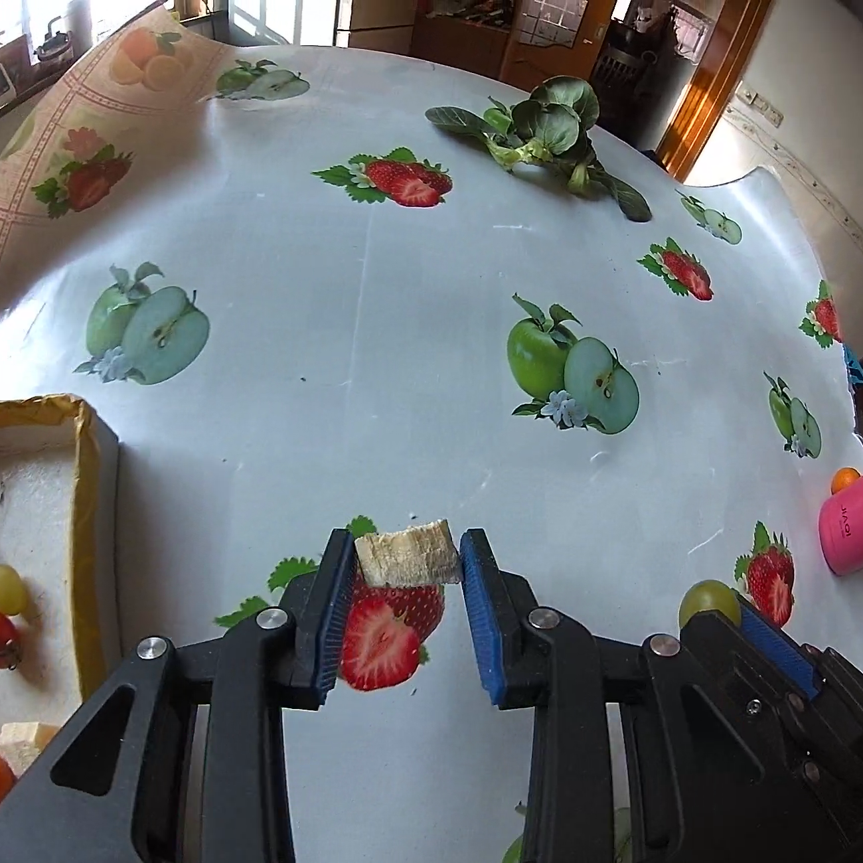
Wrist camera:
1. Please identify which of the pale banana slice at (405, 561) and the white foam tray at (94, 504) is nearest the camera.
pale banana slice
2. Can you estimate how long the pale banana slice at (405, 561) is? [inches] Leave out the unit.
1.0
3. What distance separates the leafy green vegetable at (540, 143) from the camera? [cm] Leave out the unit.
25.5
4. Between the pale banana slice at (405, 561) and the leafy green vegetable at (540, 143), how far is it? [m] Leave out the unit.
0.326
